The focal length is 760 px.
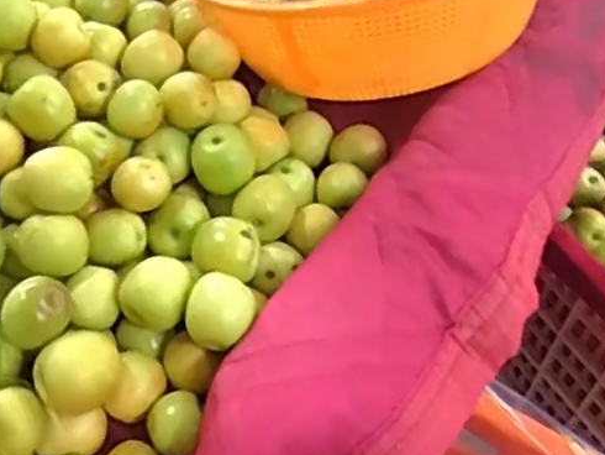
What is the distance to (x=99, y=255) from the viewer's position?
44.6cm

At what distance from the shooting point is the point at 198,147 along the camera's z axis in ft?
1.553

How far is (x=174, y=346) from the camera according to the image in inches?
17.14

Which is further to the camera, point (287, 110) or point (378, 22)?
point (287, 110)

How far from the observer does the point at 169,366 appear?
1.431ft

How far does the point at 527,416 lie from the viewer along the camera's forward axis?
0.517 m

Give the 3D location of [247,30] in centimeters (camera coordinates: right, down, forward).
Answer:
(-3.6, -12.8, 49.0)

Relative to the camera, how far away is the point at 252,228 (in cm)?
44.7

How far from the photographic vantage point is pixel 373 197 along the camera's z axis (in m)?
0.466

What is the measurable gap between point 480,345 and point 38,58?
325mm

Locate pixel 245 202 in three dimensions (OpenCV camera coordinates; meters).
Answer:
(-0.035, -0.016, 0.465)

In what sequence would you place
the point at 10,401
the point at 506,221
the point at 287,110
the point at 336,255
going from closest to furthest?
1. the point at 10,401
2. the point at 336,255
3. the point at 506,221
4. the point at 287,110

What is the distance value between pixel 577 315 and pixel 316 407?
0.320 m

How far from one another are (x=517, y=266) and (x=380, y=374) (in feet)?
0.390

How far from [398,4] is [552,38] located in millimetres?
159

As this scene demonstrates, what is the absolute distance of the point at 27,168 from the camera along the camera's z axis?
420 mm

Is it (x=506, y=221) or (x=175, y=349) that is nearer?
(x=175, y=349)

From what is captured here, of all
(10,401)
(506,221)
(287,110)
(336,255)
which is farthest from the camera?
(287,110)

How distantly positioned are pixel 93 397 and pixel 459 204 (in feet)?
0.763

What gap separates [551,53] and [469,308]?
0.202 meters

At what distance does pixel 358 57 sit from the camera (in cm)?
47.3

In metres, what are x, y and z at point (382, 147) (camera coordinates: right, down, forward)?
(0.055, -0.055, 0.524)
